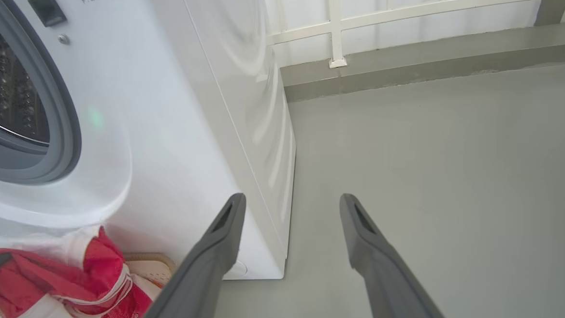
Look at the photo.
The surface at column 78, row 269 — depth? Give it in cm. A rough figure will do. The surface at column 78, row 269 sits about 29cm away.
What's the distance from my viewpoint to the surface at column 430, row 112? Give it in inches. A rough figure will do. Estimated at 30in.
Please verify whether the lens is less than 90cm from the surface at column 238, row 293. yes
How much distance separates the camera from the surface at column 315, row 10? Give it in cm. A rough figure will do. Depth: 99cm.
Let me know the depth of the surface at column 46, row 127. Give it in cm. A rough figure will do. 29cm, roughly.
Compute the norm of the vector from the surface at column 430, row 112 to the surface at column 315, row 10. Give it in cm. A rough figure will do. Somewhere around 60cm.
